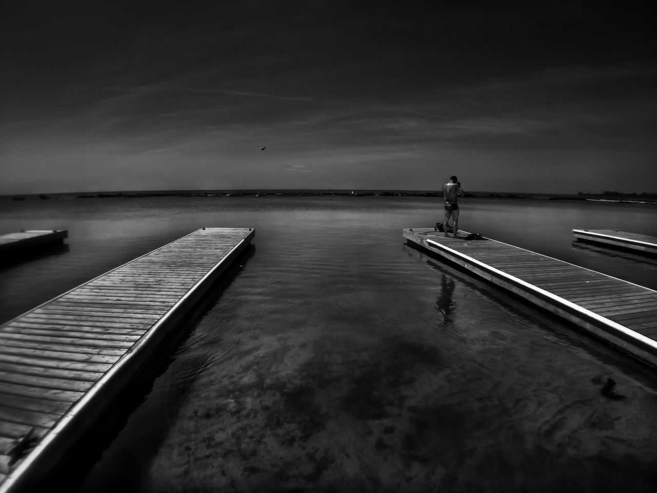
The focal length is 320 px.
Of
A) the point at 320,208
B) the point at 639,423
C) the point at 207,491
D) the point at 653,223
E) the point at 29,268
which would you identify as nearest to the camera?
the point at 207,491

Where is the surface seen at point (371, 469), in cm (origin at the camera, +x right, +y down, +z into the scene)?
(49, 255, 370)

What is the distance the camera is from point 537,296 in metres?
7.88

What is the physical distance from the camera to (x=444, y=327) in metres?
7.50

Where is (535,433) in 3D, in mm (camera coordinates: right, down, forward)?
(2679, 2420, 4184)

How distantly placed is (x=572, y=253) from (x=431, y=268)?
8494 millimetres

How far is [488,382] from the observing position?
529 cm

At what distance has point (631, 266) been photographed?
13.2 m

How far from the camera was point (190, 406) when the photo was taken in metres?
4.70

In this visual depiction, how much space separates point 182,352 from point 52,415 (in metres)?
2.75

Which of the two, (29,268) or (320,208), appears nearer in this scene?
(29,268)

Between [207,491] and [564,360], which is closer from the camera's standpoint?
[207,491]

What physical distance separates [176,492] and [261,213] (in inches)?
1530

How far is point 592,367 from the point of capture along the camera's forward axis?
18.6 ft

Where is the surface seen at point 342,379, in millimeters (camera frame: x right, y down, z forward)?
(235, 2208, 5383)

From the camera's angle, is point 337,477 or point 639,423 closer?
point 337,477

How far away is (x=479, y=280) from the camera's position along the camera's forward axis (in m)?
11.1

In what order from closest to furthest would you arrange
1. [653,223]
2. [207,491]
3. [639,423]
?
[207,491]
[639,423]
[653,223]

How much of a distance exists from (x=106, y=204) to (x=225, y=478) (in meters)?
75.5

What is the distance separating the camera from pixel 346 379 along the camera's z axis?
538 centimetres

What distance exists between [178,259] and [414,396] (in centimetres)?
881

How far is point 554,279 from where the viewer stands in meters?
8.51

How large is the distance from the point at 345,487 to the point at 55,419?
318 cm
